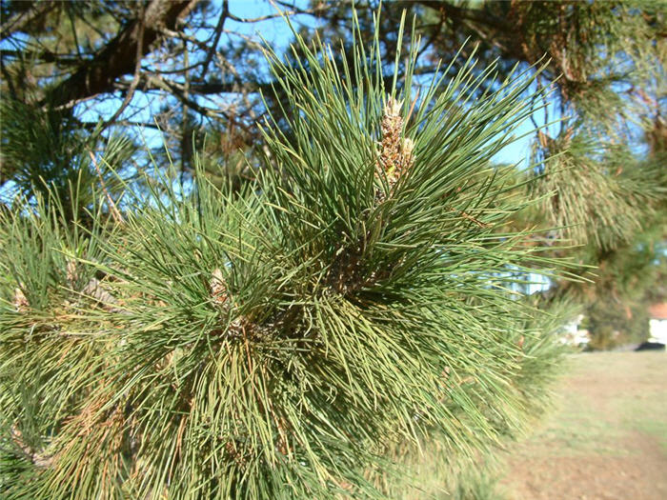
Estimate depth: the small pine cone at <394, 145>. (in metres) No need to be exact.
0.45 m

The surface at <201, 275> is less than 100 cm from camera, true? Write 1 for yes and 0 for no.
1

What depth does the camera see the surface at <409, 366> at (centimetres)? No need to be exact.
47 cm

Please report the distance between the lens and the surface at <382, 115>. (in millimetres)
461 mm

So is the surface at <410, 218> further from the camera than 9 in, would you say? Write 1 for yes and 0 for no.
1

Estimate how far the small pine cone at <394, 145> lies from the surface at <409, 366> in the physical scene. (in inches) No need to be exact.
6 in

